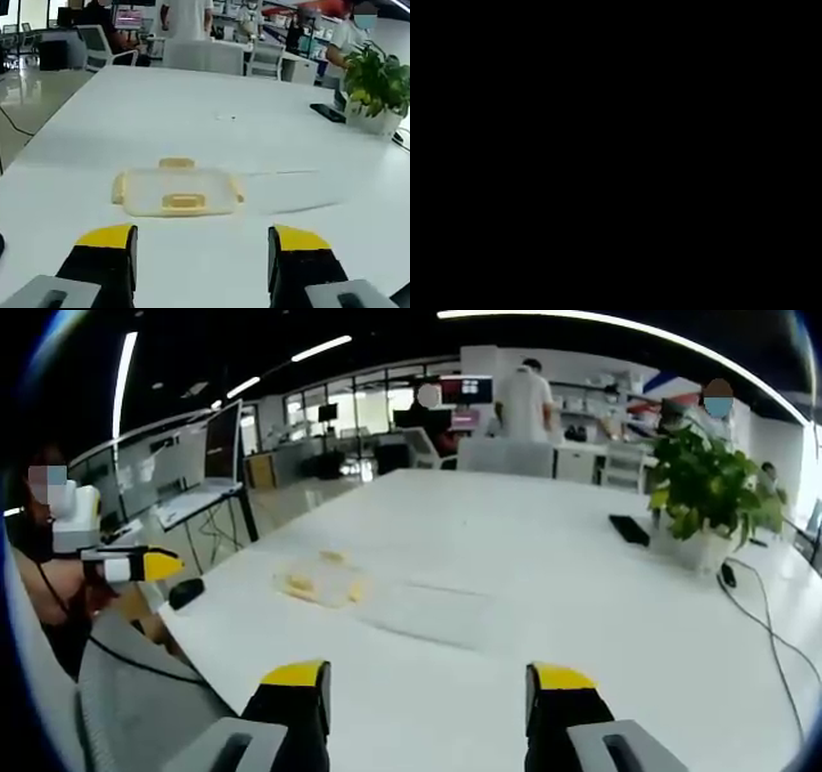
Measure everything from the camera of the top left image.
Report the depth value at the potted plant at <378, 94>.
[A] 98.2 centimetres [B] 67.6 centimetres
[B] 67.6 centimetres
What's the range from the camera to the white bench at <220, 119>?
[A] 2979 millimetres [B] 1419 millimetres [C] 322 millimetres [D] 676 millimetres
[D] 676 millimetres
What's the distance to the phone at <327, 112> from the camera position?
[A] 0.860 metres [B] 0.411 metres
[A] 0.860 metres
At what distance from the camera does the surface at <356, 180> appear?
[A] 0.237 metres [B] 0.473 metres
[B] 0.473 metres
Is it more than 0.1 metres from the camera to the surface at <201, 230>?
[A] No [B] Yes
[B] Yes
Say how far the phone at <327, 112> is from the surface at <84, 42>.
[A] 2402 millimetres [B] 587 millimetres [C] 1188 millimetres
[A] 2402 millimetres
